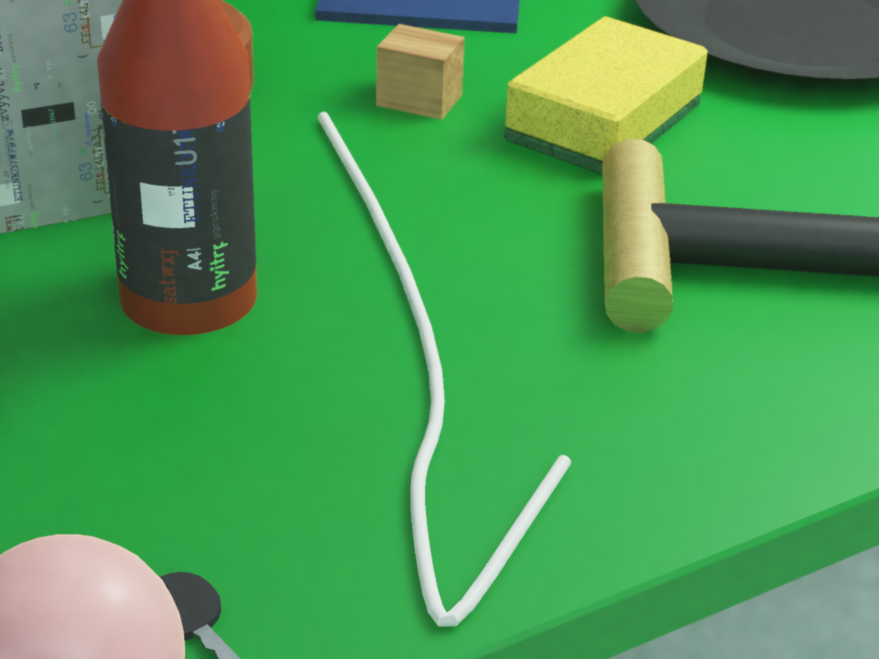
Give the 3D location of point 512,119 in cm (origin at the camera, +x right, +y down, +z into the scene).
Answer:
(3.4, -9.8, 77.6)

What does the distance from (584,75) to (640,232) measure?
12.9cm

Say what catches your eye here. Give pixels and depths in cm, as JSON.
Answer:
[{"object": "hammer", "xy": [707, 238], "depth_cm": 68.6}, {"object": "sponge", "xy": [604, 92], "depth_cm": 76.1}]

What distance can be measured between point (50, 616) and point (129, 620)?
0.021m

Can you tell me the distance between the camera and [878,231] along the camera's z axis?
0.685 metres

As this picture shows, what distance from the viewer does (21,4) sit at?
0.651m

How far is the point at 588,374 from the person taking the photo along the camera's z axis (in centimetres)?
63.9

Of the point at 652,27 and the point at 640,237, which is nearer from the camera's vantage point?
the point at 640,237

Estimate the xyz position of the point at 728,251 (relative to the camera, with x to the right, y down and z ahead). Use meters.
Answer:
(0.119, -0.032, 0.688)

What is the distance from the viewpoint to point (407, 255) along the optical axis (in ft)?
2.303

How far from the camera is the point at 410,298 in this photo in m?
0.669

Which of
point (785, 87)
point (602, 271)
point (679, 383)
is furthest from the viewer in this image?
point (785, 87)

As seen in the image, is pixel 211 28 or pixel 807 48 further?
pixel 807 48

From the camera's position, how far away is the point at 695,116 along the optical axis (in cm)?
81.1

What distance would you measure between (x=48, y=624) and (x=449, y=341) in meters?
0.251

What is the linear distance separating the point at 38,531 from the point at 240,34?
0.314 meters

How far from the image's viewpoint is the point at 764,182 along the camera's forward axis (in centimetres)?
76.2

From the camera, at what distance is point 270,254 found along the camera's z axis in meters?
0.699
